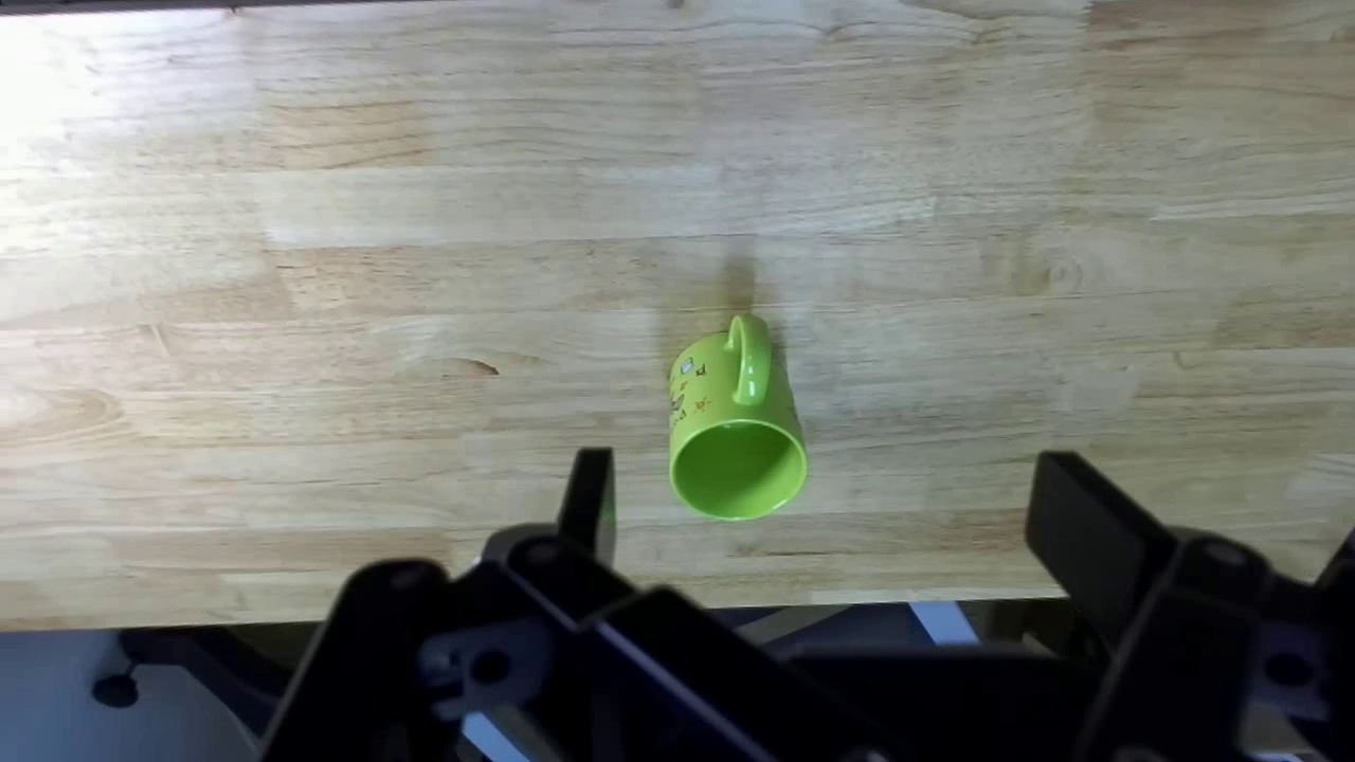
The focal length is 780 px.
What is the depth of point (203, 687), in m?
1.72
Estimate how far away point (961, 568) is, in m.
0.68
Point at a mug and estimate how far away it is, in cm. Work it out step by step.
Pixel: (736, 440)
Edges: (705, 337), (752, 517)
Size in pixels = √((752 - 705)² + (517 - 337)²) = 186 px
Physical size ≈ 12.3 cm
Depth = focal length · physical size / size in pixels = 780 · 12.3 / 186 = 51.6 cm
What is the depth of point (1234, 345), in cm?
53.8
